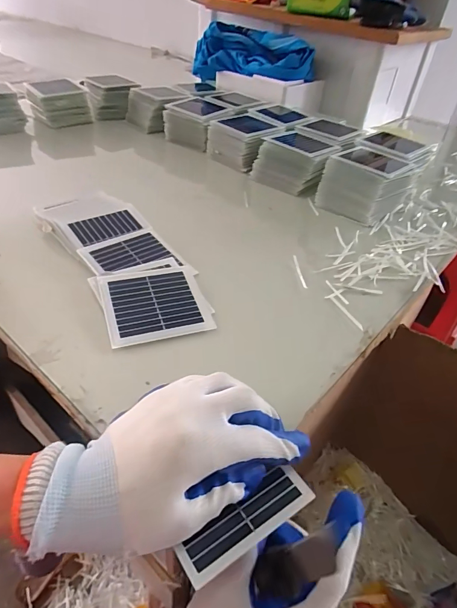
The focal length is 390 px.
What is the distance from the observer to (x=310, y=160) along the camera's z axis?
58.6 cm

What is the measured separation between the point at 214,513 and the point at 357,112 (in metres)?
0.921

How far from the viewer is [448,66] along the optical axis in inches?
51.10

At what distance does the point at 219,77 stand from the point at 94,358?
0.807 metres

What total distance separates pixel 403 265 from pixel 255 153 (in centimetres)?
31.0

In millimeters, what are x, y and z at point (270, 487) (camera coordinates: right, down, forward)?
(27, 120, 253)

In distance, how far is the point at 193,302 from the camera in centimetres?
38.3

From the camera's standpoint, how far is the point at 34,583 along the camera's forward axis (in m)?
0.815

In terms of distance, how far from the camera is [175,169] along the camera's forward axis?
0.815m

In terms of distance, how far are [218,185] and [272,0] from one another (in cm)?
54.1

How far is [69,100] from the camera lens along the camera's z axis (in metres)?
0.772

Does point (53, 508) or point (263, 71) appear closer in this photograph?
point (53, 508)

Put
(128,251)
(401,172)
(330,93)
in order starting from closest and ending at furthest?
(128,251) < (401,172) < (330,93)

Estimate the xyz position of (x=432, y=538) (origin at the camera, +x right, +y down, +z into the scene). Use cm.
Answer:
(50.2, 57.8, 95.3)

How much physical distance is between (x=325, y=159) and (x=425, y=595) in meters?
0.953

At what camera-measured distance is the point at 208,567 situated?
0.704 ft

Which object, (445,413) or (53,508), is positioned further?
(445,413)

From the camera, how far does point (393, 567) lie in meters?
0.876

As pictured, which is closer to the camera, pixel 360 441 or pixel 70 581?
pixel 70 581

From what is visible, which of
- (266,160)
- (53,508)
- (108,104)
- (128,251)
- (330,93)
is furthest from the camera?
(330,93)

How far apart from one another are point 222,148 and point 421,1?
0.878 metres

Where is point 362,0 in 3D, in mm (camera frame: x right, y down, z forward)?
(266, -605, 771)

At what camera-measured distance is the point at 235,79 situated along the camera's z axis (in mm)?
880
